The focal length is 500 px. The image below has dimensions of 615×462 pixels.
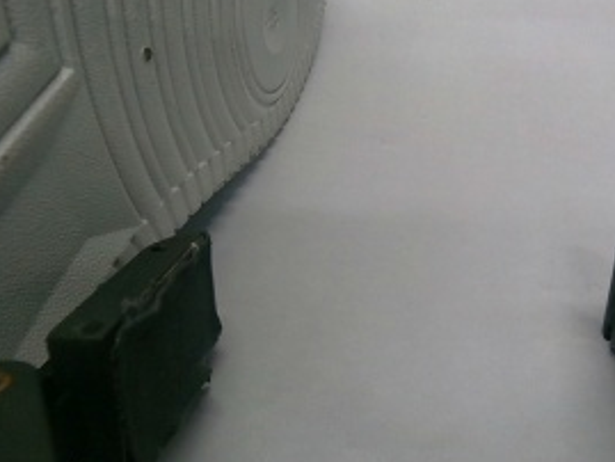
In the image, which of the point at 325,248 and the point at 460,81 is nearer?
the point at 325,248

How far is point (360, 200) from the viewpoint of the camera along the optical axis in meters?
0.129

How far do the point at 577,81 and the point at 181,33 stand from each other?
4.73 inches

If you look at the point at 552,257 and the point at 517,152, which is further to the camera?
the point at 517,152

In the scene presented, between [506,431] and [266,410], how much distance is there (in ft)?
0.150

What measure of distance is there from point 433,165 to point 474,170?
0.011 metres

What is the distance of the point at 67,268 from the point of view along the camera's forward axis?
8.1cm

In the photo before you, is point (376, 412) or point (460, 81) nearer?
point (376, 412)

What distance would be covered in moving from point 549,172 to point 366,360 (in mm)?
71

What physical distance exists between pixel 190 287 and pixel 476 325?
0.194ft

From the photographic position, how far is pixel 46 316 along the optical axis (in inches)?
2.99

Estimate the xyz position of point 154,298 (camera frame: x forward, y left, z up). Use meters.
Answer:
(0.071, 0.021, -0.009)

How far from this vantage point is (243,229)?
12.8cm

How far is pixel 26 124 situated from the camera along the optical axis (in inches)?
2.82

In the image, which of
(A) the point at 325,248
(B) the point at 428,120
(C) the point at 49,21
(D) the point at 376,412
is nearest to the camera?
(C) the point at 49,21

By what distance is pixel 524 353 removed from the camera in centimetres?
9.6

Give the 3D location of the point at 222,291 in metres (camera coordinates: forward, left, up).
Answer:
(0.117, 0.019, -0.014)

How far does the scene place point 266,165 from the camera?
0.142 meters

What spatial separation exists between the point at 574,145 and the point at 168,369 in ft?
0.388

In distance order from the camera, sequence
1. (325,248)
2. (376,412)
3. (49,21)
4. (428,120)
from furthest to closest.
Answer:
(428,120)
(325,248)
(376,412)
(49,21)

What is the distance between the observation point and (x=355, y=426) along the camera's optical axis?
0.093 meters

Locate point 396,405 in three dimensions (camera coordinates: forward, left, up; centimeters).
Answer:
(9.4, -1.7, -3.4)

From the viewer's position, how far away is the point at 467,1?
188mm
